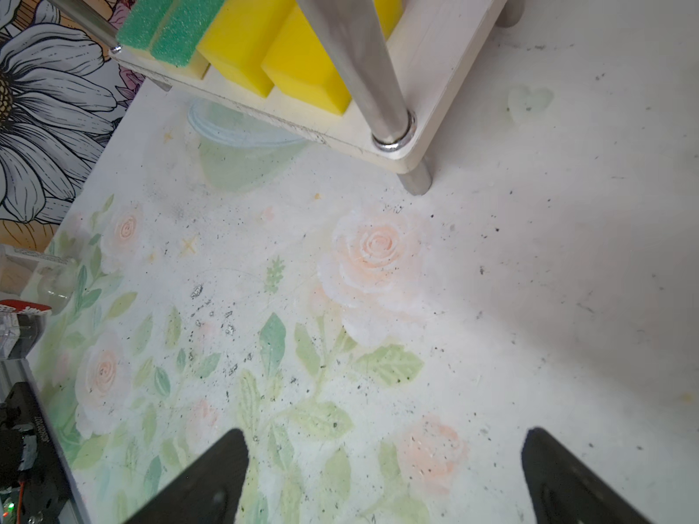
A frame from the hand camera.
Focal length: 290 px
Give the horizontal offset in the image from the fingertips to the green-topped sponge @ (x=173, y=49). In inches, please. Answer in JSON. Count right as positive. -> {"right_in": -8.0}
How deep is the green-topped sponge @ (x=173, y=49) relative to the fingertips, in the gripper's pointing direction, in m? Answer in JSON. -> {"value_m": 0.290}
